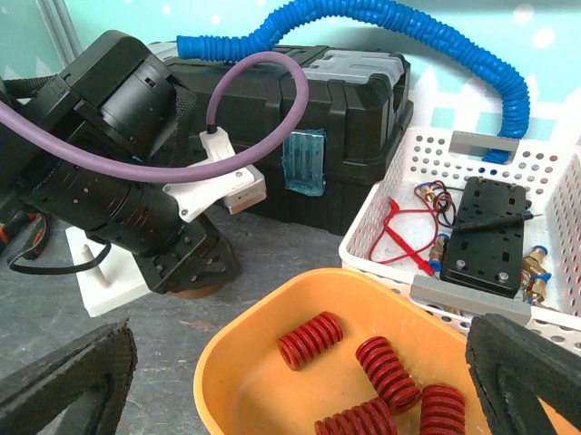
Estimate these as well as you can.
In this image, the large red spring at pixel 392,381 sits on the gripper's right.
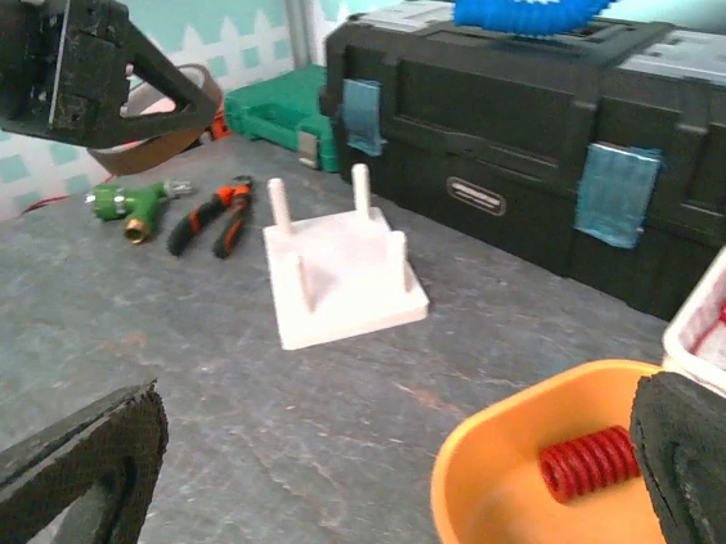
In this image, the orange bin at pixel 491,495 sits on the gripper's right.
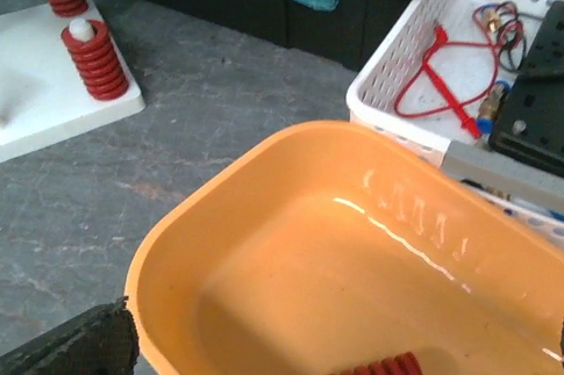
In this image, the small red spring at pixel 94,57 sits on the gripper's left.
